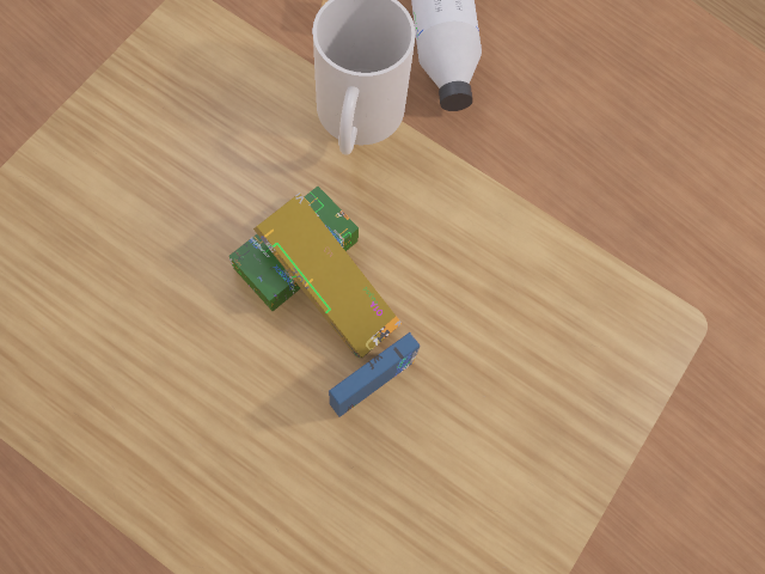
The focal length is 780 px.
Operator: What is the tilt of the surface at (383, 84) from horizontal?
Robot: Approx. 90°.
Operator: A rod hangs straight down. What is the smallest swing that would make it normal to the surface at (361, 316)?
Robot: Approx. 22°.
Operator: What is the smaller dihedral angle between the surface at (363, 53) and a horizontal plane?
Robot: Approx. 90°.
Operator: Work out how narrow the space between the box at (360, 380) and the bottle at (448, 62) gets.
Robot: Approx. 22.6 cm.
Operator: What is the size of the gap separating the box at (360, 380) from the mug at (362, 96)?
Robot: Approx. 16.8 cm.
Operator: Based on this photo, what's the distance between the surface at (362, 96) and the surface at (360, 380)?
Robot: Approx. 23.5 cm.
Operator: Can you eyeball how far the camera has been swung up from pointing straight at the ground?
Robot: Approx. 19°.
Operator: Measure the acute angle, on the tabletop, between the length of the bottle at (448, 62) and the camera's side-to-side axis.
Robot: Approx. 85°.
